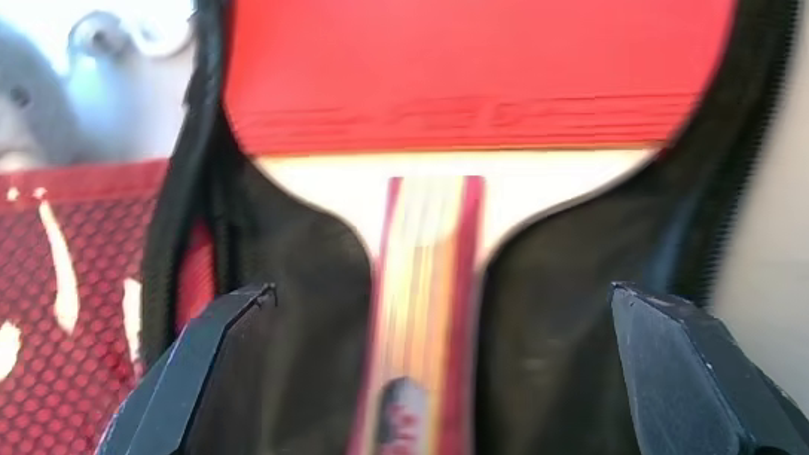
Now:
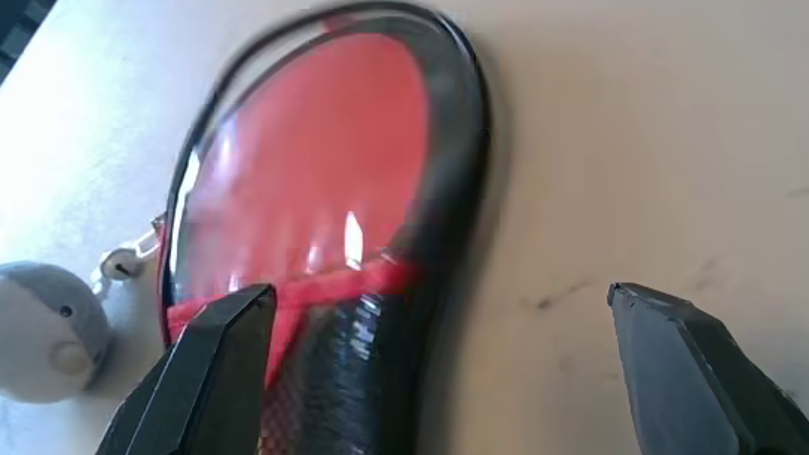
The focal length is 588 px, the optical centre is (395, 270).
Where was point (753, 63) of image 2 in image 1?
out of view
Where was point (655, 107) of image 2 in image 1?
out of view
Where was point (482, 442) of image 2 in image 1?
hidden
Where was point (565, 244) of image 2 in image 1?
out of view
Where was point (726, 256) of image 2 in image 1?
out of view
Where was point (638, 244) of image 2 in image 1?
out of view
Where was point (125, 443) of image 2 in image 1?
on the gripper
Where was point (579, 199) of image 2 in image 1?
out of view
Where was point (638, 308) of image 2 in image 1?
on the gripper
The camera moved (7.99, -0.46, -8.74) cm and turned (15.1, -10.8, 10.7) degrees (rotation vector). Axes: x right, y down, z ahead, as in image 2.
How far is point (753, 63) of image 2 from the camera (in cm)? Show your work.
Match in image 1: out of view, so can't triangulate
Estimated depth ~ 20.0 cm
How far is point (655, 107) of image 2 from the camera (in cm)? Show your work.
Match in image 1: out of view, so can't triangulate
Estimated depth ~ 21.3 cm
